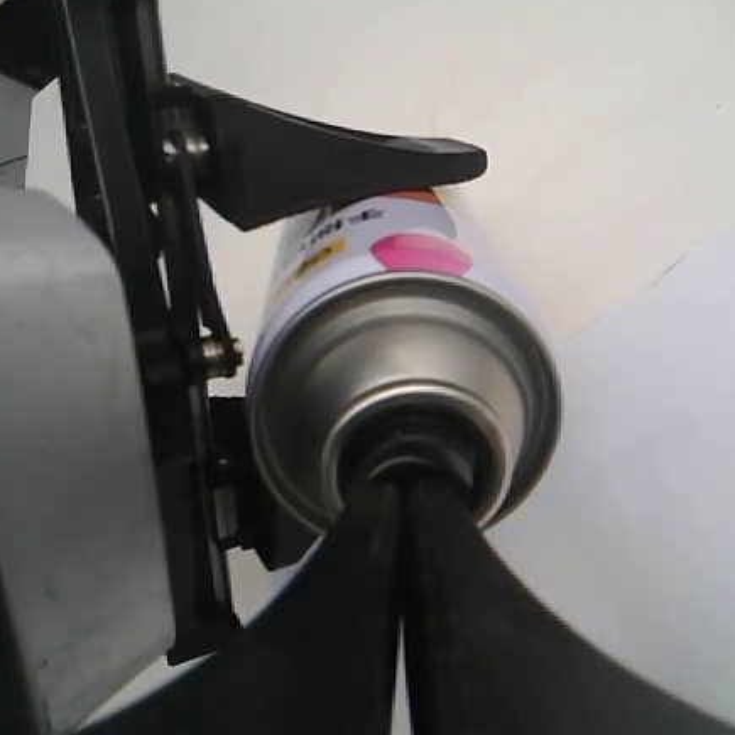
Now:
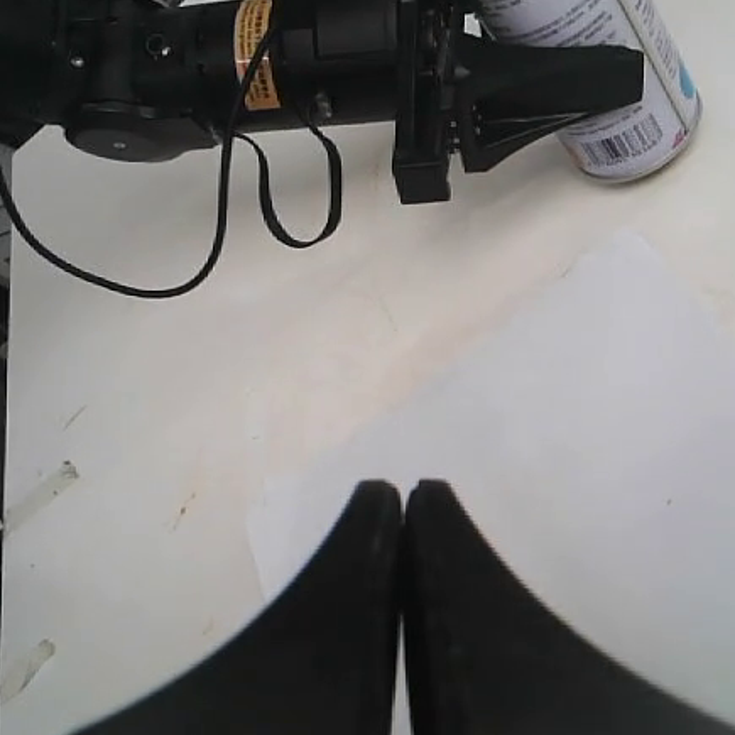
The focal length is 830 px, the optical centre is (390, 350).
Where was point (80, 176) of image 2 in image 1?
hidden
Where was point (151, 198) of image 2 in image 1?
hidden
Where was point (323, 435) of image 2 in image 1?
hidden
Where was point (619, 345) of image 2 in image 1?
out of view
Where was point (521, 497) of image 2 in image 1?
[615, 553]
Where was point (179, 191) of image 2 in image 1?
hidden
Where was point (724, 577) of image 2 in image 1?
out of view
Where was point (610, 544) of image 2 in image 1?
out of view
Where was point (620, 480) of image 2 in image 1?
out of view
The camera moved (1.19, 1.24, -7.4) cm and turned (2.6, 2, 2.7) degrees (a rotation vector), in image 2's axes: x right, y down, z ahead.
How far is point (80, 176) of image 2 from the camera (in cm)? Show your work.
Same point in image 1: hidden, so can't triangulate
Depth ≈ 74.0 cm
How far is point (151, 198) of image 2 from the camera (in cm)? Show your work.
Same point in image 1: hidden, so can't triangulate
Depth ≈ 64.4 cm
